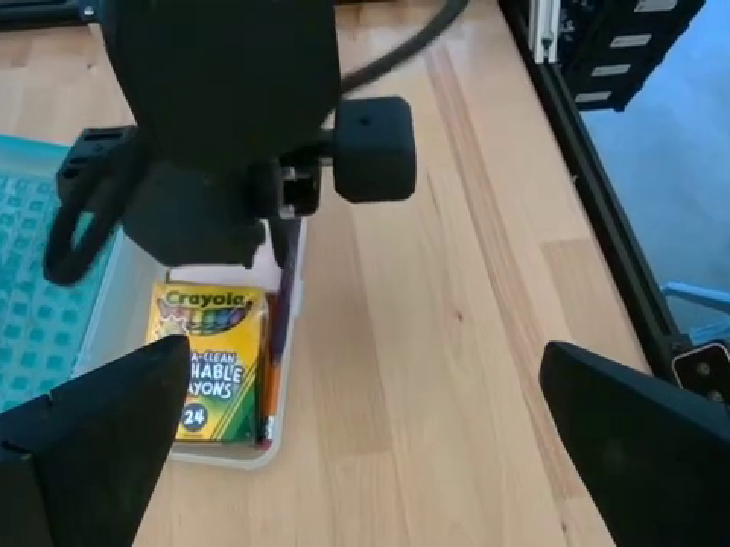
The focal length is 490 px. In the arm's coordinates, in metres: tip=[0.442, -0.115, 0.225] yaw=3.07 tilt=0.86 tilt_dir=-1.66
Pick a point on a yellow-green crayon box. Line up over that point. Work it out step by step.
Yellow-green crayon box: pixel (207, 312)
Going straight down, the gripper lands at: (336, 484)
Offset right in the picture ≈ -0.080 m
Offset up in the picture ≈ 0.096 m
Picture right, in the arm's axes = (cos(yaw), sin(yaw)) = (cos(3.07), sin(3.07)) = (-0.997, 0.072)
Picture up, in the arm's axes = (-sin(yaw), cos(yaw)) = (-0.072, -0.997)
Move = offset right · picture right + offset up · picture up = -0.080 · (-0.997, 0.072) + 0.096 · (-0.072, -0.997) = (0.073, -0.101) m
New position = tip + move = (0.442, -0.115) + (0.073, -0.101) = (0.515, -0.216) m
Length of the move = √(0.073² + (-0.101)²) = 0.125 m
Lined up to begin with (within 0.02 m)? 0.125 ≥ 0.02, so no
